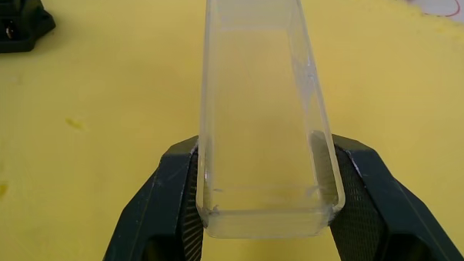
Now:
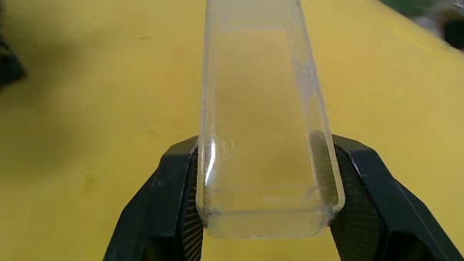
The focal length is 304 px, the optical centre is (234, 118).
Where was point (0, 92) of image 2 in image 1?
out of view
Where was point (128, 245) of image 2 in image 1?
on the gripper
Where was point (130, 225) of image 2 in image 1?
on the gripper
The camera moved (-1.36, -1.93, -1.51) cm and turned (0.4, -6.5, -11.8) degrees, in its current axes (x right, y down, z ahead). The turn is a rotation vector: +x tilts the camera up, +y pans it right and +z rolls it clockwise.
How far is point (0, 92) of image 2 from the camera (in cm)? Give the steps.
Same point in image 1: out of view, so can't triangulate
Estimated depth ≈ 16.6 cm
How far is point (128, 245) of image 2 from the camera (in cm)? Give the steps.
Same point in image 1: it moves with the camera, so can't triangulate
Estimated depth ≈ 5.7 cm
